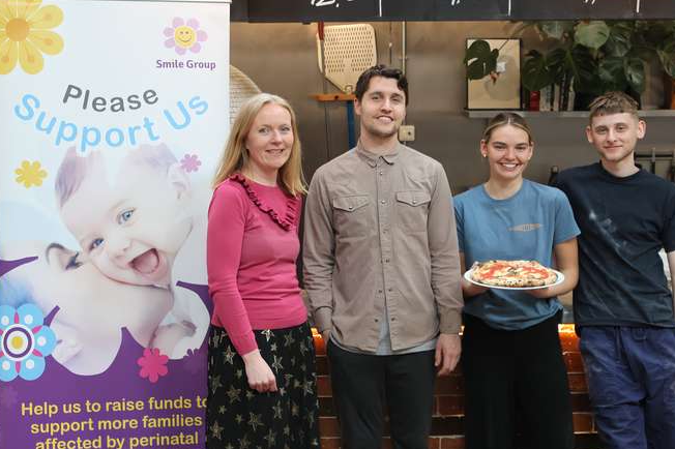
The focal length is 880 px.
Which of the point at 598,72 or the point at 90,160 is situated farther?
the point at 598,72

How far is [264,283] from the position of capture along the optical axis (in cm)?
259

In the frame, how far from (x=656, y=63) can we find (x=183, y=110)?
3855 mm

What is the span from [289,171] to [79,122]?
74cm

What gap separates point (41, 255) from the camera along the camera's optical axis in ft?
9.59

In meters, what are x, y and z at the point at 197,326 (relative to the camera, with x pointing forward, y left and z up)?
(3.02, 0.48, -0.35)

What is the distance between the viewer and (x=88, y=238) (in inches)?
116

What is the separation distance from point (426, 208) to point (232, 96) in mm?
1621

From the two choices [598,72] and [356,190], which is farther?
[598,72]

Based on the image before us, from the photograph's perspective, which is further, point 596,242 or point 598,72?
point 598,72

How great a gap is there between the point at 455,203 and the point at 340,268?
0.46 metres

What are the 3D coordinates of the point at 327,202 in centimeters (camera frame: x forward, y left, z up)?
(283, 3, 7)

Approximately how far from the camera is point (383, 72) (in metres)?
2.77

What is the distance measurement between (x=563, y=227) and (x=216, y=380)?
1.23 metres

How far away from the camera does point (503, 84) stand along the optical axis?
227 inches

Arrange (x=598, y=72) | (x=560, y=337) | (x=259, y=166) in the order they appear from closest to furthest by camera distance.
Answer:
(x=259, y=166)
(x=560, y=337)
(x=598, y=72)

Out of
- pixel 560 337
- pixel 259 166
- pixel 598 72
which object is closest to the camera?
pixel 259 166

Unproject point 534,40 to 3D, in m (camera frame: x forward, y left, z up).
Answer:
(5.85, -1.31, 1.22)

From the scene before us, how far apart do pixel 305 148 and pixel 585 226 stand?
3207mm

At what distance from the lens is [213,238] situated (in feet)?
8.26

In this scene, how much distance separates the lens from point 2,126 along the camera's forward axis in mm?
2866

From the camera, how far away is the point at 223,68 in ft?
9.81

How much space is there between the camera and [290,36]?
5892 mm
